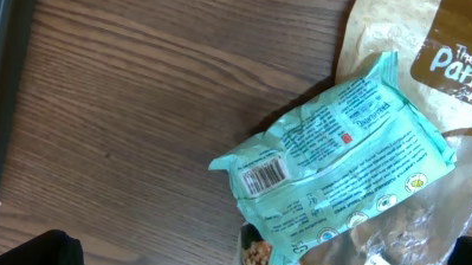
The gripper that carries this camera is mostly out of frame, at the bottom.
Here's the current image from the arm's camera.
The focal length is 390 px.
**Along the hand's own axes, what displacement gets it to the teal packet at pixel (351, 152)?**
0.052m to the right, then 0.039m down, then 0.114m forward

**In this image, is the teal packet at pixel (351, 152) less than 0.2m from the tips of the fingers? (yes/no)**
yes

